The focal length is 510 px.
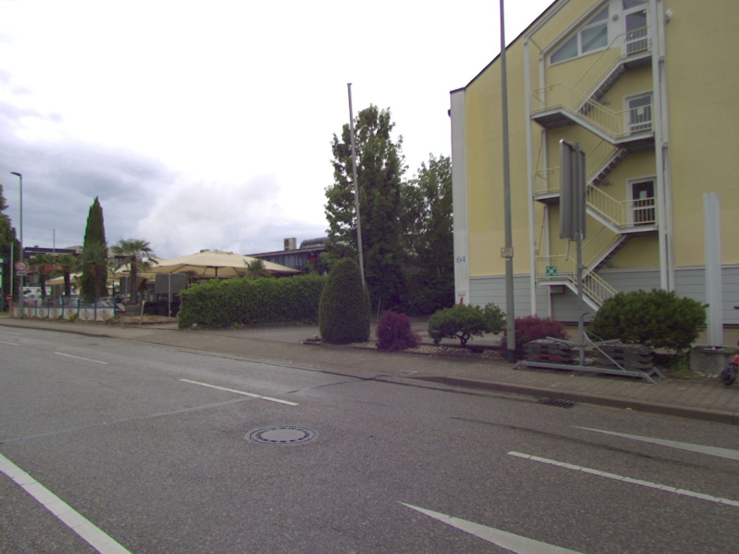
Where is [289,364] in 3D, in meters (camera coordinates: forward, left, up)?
(11.73, 1.87, -1.99)

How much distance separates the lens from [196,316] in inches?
741

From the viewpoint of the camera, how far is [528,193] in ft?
75.0

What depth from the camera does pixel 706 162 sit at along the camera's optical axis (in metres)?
19.3

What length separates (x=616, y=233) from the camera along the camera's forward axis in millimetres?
19059

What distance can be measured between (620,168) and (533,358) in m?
14.0

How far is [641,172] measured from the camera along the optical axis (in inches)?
803

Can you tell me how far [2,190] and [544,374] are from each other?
74239mm

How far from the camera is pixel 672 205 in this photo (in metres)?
19.8

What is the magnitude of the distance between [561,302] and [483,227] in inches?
185

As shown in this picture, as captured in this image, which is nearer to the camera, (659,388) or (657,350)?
(659,388)

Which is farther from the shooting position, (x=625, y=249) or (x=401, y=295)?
(x=401, y=295)

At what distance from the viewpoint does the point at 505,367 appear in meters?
10.4

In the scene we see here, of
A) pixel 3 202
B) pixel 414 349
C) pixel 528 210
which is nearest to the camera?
pixel 414 349

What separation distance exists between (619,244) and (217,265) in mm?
18575

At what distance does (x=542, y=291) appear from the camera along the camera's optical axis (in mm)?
22410

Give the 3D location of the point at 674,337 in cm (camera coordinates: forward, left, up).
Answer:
(880, -494, -96)

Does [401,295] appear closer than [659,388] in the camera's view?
No

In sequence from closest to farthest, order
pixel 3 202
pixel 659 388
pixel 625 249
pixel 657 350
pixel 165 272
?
pixel 659 388 → pixel 657 350 → pixel 625 249 → pixel 165 272 → pixel 3 202

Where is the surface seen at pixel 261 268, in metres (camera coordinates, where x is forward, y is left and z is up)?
(27.11, 5.87, 0.43)

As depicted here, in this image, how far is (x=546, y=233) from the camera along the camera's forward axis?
877 inches

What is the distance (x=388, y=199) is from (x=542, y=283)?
8.75 metres

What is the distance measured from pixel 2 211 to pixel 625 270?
68602 mm
